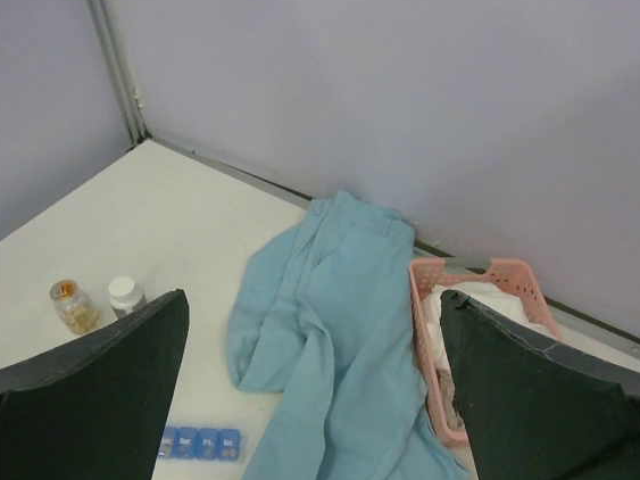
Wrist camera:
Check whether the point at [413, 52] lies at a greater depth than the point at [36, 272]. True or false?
false
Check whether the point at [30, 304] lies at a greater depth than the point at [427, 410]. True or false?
true
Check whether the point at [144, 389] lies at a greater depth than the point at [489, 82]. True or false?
false
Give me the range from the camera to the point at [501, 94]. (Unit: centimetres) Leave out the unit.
62.7
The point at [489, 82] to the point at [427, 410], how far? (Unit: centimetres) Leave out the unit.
47.1
